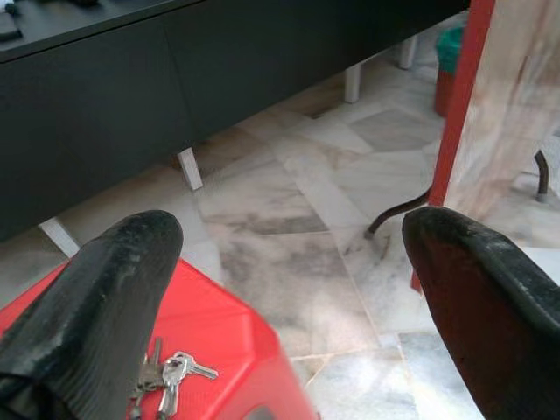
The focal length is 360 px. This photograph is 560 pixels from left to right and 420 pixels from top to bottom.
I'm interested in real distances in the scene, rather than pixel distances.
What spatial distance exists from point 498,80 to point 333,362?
60.2cm

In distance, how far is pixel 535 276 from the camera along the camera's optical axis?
2.46 inches

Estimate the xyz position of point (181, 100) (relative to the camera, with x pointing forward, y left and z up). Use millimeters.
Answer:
(853, 239, 261)

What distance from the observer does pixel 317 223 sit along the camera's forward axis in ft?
3.294

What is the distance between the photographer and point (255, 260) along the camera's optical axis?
93.6 centimetres

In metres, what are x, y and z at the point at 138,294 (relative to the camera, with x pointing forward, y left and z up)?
(0.070, 0.028, -0.018)

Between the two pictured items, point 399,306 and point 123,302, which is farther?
point 399,306

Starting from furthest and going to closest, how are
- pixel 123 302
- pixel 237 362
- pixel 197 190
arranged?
pixel 197 190, pixel 237 362, pixel 123 302

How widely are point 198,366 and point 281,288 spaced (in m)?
0.569

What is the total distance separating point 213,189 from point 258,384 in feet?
2.808

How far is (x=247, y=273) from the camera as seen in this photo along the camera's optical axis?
91.1 cm

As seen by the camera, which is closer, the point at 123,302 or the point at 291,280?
the point at 123,302

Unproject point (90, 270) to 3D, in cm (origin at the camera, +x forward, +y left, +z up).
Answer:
(6.2, 3.4, -1.1)

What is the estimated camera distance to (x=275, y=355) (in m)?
0.361

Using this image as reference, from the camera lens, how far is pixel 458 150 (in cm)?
39.1

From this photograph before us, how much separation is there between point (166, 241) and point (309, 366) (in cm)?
73.4

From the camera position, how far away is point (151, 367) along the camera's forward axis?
0.313 metres

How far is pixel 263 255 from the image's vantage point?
94.4 centimetres

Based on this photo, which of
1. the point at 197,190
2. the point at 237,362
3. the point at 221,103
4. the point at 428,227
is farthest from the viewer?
the point at 197,190

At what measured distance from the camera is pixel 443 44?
115.2 cm

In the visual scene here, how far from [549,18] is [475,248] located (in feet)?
1.687

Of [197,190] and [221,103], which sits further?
[197,190]

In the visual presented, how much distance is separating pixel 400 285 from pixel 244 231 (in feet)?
1.452
